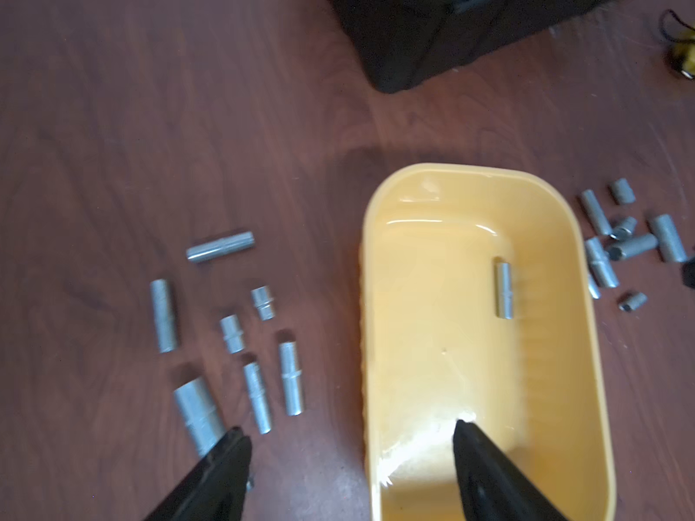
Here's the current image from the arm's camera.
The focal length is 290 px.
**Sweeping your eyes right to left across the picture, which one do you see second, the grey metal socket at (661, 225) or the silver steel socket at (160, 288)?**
The silver steel socket

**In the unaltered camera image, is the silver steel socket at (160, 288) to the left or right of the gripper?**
Left

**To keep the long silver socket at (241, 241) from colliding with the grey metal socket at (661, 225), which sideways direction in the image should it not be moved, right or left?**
Right

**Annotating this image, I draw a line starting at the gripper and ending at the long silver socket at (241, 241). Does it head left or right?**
Left

